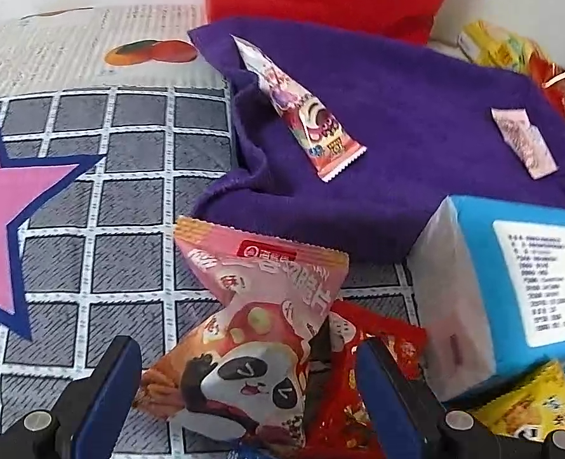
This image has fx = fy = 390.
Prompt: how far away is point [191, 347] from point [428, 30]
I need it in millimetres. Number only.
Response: 374

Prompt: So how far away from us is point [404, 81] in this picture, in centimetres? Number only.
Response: 32.6

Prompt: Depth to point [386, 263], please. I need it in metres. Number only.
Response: 0.214

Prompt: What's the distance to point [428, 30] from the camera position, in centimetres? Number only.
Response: 34.4

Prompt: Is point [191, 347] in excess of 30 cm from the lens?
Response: no

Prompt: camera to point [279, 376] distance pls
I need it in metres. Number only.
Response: 0.125

